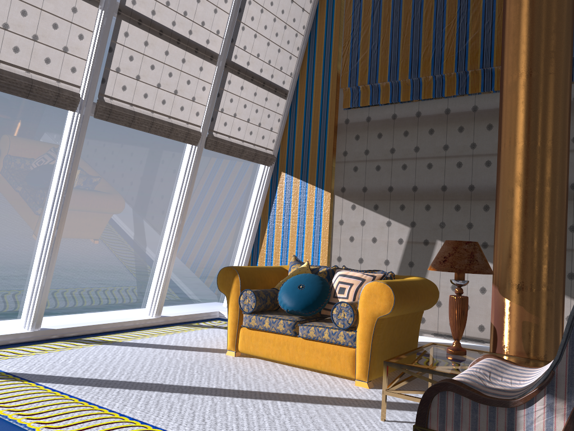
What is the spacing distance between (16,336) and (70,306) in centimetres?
2387

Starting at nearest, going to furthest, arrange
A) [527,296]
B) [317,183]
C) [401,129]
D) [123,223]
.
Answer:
[527,296]
[401,129]
[317,183]
[123,223]

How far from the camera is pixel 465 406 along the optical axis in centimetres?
203

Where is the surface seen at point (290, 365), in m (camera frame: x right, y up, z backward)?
(-0.06, -1.27, -4.35)

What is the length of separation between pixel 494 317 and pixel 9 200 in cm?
2519

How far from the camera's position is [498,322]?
3684 mm

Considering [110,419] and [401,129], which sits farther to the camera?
[401,129]

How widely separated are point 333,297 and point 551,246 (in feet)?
5.76

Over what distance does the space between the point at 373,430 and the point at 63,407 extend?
184 cm

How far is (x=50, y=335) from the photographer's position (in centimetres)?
486

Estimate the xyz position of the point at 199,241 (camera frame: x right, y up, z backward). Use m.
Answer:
(-6.08, -1.28, -30.72)

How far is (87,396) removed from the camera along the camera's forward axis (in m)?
3.19

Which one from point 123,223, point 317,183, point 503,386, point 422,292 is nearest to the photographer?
point 503,386

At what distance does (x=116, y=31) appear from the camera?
467 centimetres

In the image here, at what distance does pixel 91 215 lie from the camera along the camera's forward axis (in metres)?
26.5

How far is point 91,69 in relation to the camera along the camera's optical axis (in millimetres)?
4552

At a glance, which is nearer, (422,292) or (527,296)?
(527,296)

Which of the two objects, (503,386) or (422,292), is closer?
(503,386)

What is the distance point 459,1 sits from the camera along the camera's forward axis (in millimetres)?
5662

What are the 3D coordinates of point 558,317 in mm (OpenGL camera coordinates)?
(1857, -686, -3539)

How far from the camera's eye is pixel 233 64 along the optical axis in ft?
19.6

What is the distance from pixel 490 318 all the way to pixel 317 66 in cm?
392

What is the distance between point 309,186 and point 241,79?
1.65 meters
